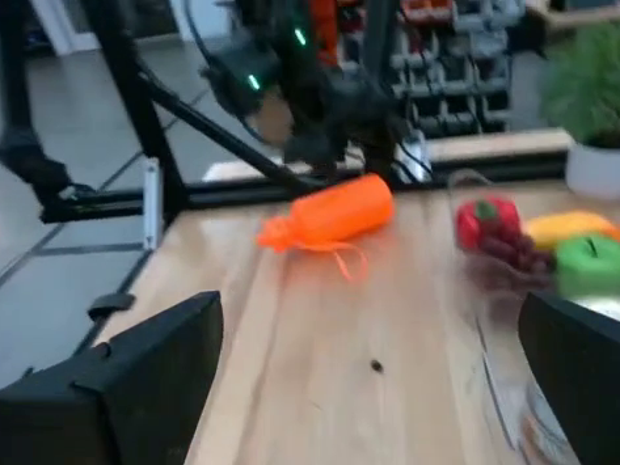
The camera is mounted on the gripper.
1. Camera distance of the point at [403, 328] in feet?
roughly 1.5 ft
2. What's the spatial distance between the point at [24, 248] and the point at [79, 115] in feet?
roughly 6.9 ft
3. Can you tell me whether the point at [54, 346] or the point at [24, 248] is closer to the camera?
the point at [54, 346]
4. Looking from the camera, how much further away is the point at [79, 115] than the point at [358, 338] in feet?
roughly 12.4 ft
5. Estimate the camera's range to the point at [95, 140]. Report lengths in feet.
roughly 11.6 ft
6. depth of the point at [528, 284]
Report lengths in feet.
roughly 1.3 ft
